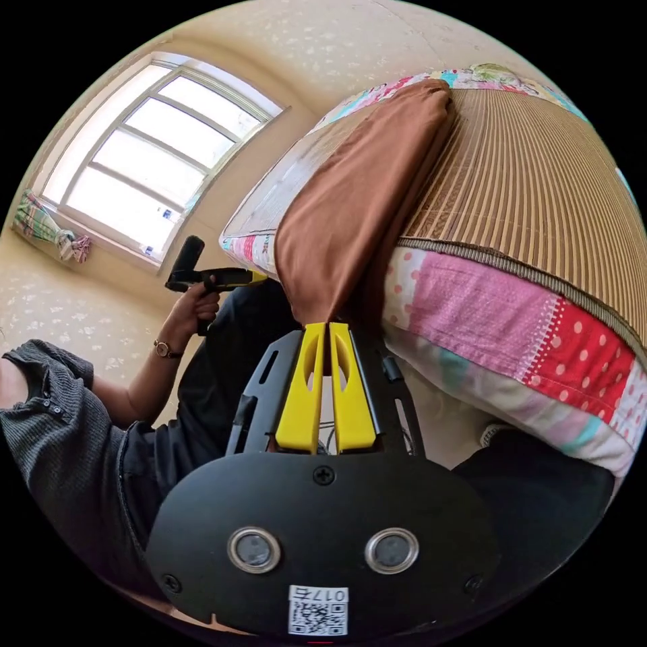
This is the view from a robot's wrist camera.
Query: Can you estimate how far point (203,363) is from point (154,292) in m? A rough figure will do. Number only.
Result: 1.6
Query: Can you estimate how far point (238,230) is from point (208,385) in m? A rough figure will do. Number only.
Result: 0.7
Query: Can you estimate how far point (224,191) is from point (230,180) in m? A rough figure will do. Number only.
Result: 0.1
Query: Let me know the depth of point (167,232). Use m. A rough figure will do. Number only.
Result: 1.2
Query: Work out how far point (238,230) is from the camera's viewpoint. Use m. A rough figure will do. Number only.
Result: 0.8
